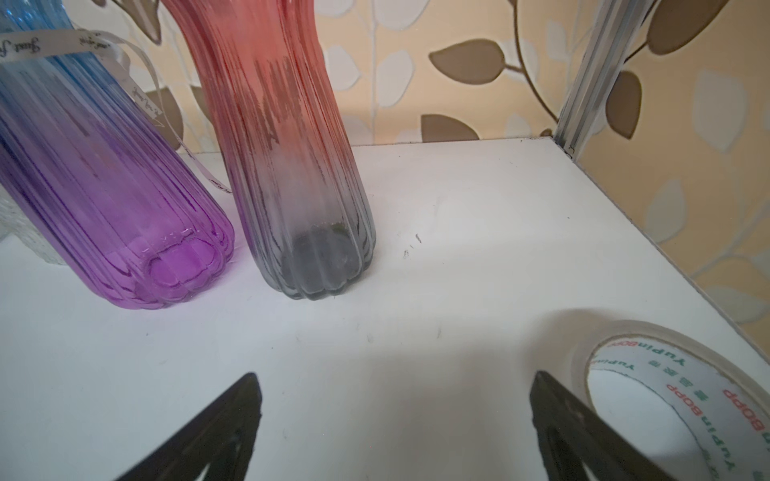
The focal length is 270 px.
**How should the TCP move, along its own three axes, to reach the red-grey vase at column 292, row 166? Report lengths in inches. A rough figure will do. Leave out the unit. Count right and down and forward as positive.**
-2, -2, 4

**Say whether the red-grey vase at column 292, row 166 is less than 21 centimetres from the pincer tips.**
Yes

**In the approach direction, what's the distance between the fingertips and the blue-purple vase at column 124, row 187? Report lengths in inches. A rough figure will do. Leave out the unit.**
4

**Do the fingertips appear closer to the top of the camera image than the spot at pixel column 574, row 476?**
Yes

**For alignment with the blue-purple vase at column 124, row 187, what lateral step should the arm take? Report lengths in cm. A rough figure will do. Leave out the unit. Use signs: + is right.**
-17

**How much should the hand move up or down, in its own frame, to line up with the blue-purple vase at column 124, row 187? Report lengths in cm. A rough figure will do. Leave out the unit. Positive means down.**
-4

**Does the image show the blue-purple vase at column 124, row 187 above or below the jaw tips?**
Above

